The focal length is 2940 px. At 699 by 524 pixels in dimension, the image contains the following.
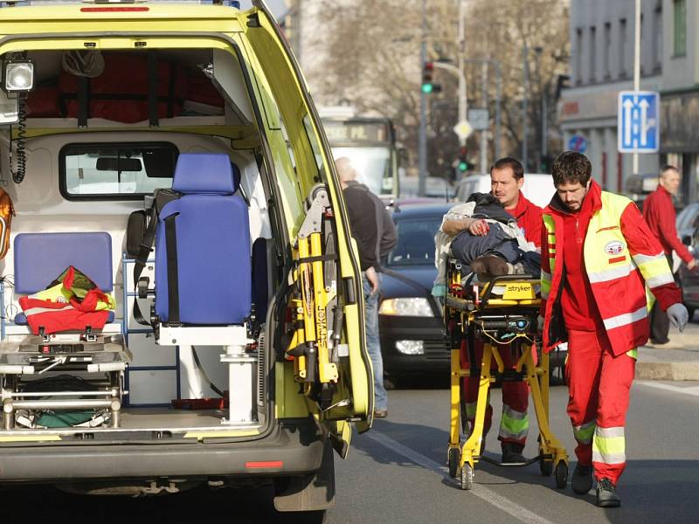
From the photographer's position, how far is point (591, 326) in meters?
15.6

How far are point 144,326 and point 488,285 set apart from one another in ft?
5.99

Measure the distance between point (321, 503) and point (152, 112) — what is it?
11.9 ft

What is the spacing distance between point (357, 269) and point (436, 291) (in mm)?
4228

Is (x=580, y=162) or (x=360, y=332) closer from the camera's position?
(x=360, y=332)

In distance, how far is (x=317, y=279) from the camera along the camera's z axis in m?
12.8

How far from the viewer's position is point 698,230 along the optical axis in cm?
3899

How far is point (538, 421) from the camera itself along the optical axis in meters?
16.3

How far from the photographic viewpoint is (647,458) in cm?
1822

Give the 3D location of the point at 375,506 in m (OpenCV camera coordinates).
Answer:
(0.14, 1.30, 15.63)

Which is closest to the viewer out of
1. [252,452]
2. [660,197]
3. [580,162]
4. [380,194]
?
[252,452]

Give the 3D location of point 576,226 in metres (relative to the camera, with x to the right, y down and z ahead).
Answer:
(1.20, -0.19, 15.57)

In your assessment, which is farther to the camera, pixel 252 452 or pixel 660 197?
pixel 660 197

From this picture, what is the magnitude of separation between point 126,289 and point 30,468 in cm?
318

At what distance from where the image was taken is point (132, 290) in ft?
51.8

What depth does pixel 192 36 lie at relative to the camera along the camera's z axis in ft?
44.2

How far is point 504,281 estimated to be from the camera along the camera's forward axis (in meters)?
15.8

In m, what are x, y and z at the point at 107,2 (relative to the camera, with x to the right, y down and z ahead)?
(-1.13, -1.21, 13.71)

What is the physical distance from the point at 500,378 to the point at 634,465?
1.67 meters

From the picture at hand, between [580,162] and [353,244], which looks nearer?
[353,244]

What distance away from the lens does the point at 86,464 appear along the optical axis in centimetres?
1249

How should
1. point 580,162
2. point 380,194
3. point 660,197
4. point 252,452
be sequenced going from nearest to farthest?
point 252,452 < point 580,162 < point 660,197 < point 380,194

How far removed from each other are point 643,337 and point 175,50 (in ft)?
9.85
